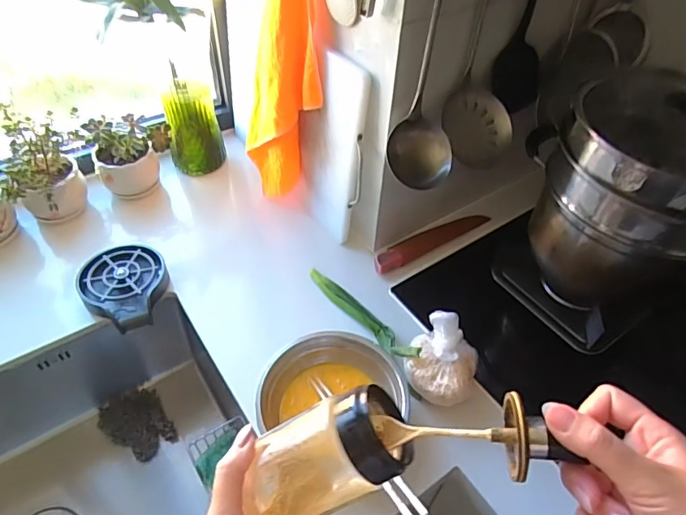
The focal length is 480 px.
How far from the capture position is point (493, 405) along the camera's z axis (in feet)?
2.071

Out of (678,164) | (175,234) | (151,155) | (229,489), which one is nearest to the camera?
(229,489)

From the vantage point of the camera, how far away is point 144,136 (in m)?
0.837

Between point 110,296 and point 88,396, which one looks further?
point 88,396

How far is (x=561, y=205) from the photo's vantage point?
1.996 ft

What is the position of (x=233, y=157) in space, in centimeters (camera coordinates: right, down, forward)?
(-23.4, -21.5, 102.2)

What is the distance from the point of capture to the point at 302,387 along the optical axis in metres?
0.615

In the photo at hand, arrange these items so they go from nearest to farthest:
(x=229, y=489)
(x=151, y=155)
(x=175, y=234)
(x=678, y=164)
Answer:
1. (x=229, y=489)
2. (x=678, y=164)
3. (x=151, y=155)
4. (x=175, y=234)

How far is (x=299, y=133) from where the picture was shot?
2.554ft

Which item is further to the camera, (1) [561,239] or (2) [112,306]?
(2) [112,306]

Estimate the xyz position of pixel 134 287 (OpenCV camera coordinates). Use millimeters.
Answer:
(-307, 45, 702)

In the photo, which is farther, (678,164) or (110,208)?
(110,208)

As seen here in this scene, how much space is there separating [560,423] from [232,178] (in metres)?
0.892

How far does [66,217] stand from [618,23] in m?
0.940

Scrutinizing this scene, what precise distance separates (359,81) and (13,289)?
2.679 feet

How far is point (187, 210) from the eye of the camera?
98.3 cm

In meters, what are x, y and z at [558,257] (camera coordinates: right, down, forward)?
(0.294, 0.001, 0.650)

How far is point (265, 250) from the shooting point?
1086mm

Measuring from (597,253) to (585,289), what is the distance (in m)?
0.082

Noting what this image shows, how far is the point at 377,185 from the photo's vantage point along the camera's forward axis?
70.4cm

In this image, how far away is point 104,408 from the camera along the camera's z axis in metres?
0.798

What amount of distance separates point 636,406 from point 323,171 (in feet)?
1.866

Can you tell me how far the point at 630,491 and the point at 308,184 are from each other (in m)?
0.660
